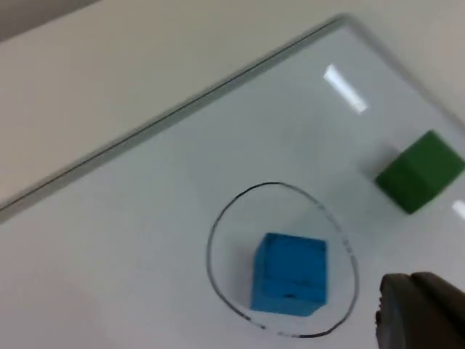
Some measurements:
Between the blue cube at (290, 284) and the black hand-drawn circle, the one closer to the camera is the blue cube.
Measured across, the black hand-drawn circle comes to 0.140 m.
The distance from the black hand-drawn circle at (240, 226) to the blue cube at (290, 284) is 0.088 m.
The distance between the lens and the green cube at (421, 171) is 0.397 m.
